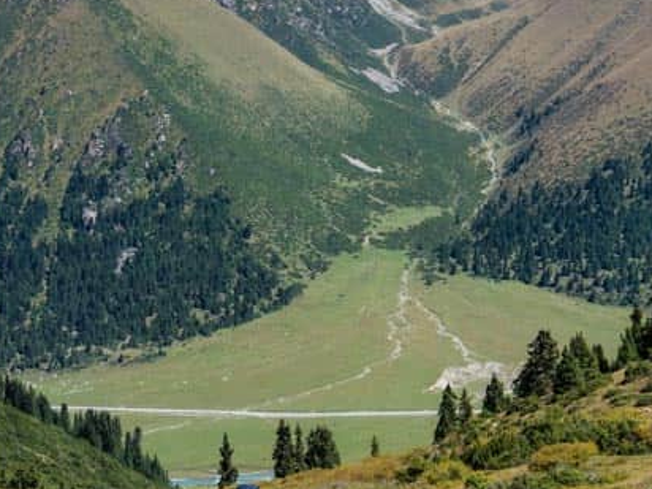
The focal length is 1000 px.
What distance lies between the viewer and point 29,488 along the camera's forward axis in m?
60.7

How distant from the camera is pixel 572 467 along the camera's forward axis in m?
62.2

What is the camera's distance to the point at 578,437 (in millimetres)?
71090

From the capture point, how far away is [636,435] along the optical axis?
67091 mm

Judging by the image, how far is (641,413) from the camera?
76.0 m

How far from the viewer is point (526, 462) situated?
70.6 m

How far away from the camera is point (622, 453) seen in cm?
6576

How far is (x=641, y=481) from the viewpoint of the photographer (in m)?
55.1

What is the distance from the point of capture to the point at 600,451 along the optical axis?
67119mm
